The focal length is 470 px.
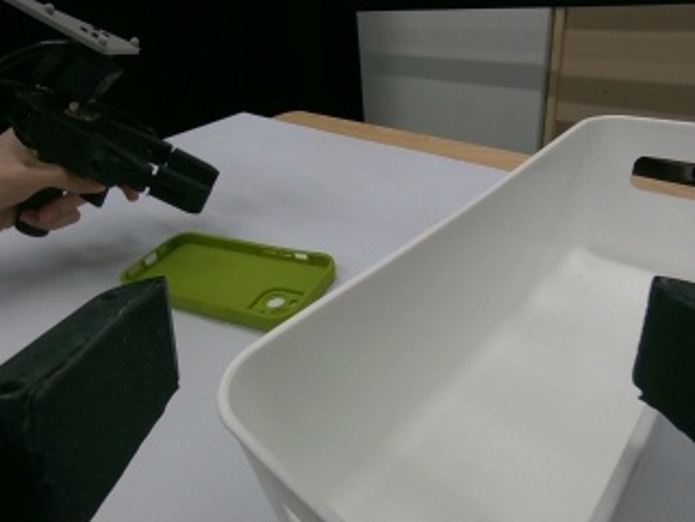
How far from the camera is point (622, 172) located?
280 millimetres

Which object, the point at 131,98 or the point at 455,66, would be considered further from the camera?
the point at 455,66

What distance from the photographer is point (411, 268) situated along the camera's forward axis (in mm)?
183

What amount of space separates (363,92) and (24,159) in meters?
1.586

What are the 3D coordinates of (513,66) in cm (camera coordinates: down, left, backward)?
(-59.1, -50.6, -141.3)

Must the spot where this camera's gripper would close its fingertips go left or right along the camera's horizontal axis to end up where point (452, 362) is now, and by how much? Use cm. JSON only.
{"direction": "right", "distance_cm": 4.0}

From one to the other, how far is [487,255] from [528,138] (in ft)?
4.668

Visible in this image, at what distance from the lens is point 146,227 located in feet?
1.449

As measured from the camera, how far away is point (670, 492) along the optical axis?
179 millimetres

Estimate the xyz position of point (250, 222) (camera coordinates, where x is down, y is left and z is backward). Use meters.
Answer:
(-0.034, 0.085, -0.422)

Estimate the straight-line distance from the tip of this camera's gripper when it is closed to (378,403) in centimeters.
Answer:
9.9

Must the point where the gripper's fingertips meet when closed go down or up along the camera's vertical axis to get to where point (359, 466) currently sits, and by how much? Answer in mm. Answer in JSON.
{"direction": "down", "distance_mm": 79}

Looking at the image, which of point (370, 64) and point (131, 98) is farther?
point (370, 64)

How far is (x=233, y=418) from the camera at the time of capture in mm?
123

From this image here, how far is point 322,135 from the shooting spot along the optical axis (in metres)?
0.612

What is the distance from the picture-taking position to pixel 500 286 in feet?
0.817

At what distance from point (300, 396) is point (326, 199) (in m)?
0.305

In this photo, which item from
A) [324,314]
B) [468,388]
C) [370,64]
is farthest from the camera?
[370,64]

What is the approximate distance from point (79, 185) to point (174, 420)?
0.198 meters

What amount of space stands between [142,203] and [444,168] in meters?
0.310

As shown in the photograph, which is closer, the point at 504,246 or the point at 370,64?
the point at 504,246

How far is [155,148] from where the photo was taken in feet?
1.222

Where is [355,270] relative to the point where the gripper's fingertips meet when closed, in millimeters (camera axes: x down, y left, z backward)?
(1, 7, -225)

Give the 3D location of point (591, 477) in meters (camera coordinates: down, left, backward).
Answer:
(0.087, -0.099, -0.187)

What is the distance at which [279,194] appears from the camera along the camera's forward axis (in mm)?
467

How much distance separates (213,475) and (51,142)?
0.243 m

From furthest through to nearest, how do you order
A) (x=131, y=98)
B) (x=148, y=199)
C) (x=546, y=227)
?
(x=131, y=98)
(x=148, y=199)
(x=546, y=227)
